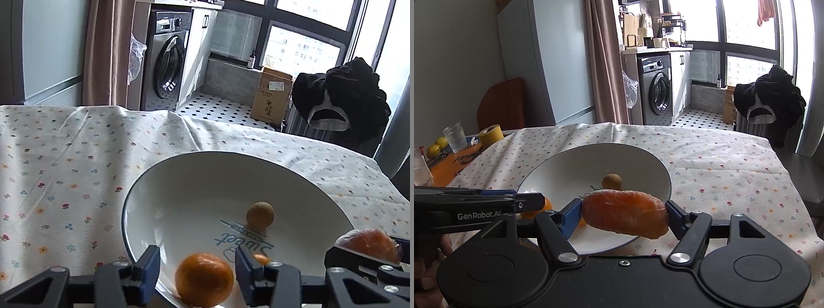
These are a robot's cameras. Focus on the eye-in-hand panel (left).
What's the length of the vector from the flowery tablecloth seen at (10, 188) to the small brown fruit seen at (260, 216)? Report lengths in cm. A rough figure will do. ~24 cm
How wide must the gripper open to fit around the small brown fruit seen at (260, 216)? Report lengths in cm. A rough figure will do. Maybe 3 cm.
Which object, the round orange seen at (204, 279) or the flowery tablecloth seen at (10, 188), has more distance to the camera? It would be the flowery tablecloth.
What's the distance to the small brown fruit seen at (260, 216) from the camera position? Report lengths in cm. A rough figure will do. Looks like 25 cm.
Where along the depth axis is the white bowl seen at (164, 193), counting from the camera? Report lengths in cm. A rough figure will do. Close to 25 cm.
